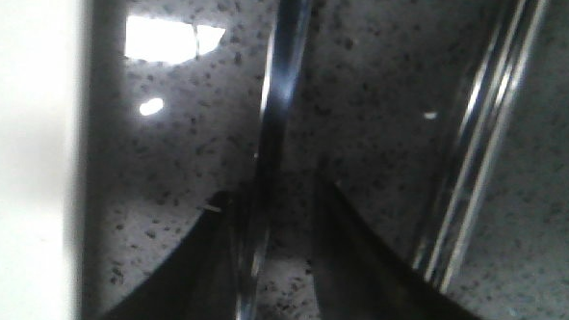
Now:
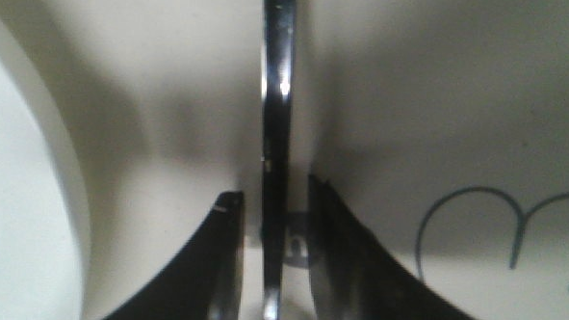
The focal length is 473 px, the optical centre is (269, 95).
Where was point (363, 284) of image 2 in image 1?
on the gripper
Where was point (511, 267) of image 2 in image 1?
out of view
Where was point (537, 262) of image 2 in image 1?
out of view
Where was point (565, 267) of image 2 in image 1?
out of view
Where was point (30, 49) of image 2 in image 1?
out of view
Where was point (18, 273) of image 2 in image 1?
out of view
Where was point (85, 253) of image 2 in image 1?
out of view
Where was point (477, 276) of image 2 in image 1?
out of view
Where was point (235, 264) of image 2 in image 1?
on the gripper
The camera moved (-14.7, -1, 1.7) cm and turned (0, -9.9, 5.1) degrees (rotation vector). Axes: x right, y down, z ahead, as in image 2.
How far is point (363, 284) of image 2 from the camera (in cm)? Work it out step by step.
Same point in image 1: it moves with the camera, so can't triangulate
Estimated depth ~ 7.4 cm
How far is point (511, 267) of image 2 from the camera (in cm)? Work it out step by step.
Same point in image 1: out of view, so can't triangulate
Estimated depth ~ 12.6 cm
